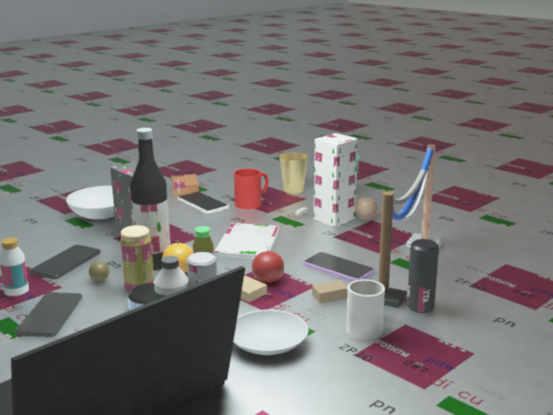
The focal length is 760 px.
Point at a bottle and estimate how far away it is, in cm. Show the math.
Location: (150, 198)
Endpoints: (144, 128), (153, 270)
Size in pixels = sqrt((153 - 144)^2 + (270 - 128)^2) = 142 px
True size ≈ 30.7 cm
Distance = focal length * true size / size in pixels = 760 * 30.7 / 142 = 164.3 cm
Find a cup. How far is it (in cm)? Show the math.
Location: (293, 171)
Endpoints: (293, 152), (293, 193)
Size in pixels = 193 - 152 = 41 px
True size ≈ 11.8 cm
Distance = focal length * true size / size in pixels = 760 * 11.8 / 41 = 218.7 cm
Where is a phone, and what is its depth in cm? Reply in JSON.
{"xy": [203, 202], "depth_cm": 198.6}
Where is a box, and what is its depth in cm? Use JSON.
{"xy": [329, 291], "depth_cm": 147.6}
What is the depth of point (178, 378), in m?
1.121
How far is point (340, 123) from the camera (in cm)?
279.0
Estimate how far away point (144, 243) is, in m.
1.487
